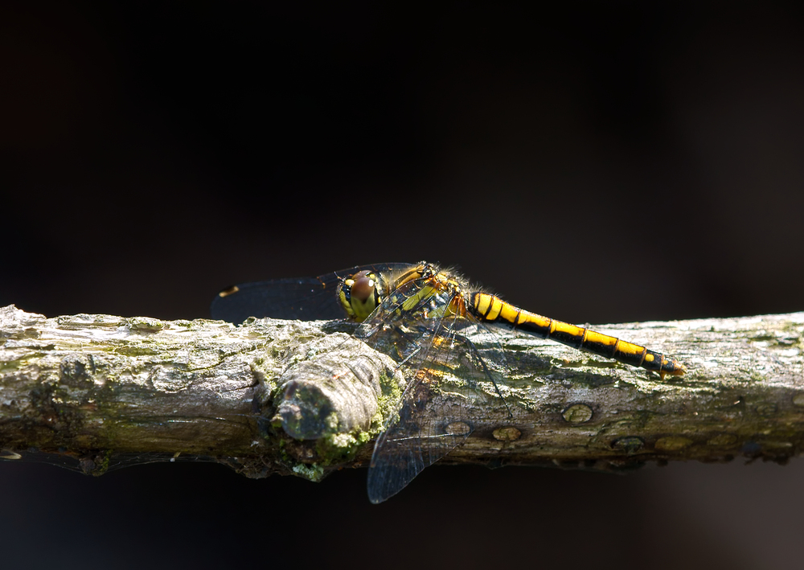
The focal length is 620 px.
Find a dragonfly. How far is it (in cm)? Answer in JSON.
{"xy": [423, 345], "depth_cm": 5.0}
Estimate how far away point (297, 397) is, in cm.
3.7
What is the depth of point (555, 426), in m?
0.045
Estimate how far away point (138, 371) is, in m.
0.042
